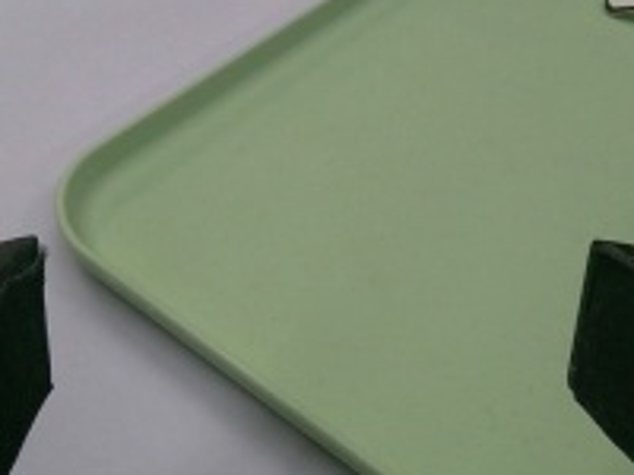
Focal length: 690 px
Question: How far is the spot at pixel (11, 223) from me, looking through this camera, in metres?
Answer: Around 0.216m.

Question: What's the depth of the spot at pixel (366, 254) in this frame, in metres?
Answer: 0.222m.

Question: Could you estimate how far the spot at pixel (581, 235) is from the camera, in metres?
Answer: Somewhere near 0.242m.

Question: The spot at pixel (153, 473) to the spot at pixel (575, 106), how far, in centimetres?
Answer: Approximately 22.3cm.

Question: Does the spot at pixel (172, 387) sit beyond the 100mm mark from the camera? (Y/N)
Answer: Y

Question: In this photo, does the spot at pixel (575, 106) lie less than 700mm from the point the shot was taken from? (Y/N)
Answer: Y

